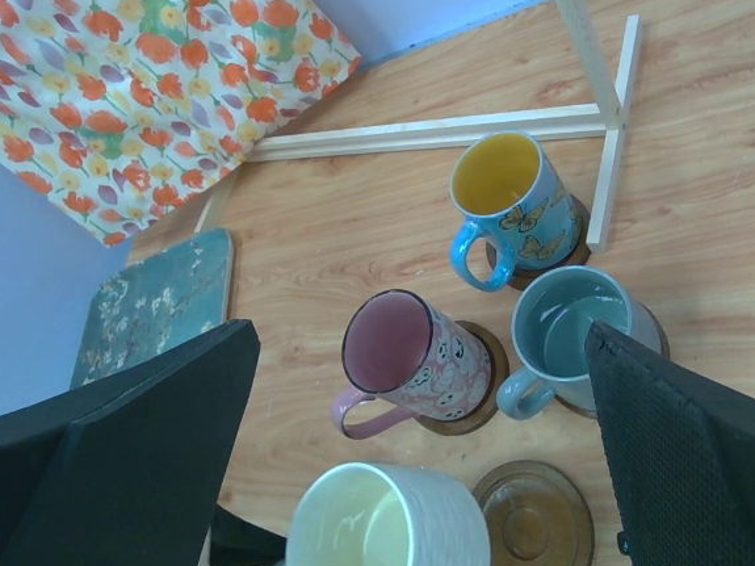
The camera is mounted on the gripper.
**How far in the gripper's pointing direction does the white mug at (390,519) lie beyond the fingertips?**
23 millimeters

**How far in the gripper's pointing direction does the grey-blue cup lie beyond the fingertips?**
204 millimeters

**How far in the gripper's pointing direction does the coaster at (529,499) lie beyond the fingertips?**
66 millimeters

**If the gripper were to line up with the coaster at (529,499), would it shift left or right?**
Right

**How far do I shift left or right to line up with the grey-blue cup?**
Right 123 millimeters

**Lateral offset, tool tip to the white mug at (390,519)?**
Left 24 millimeters

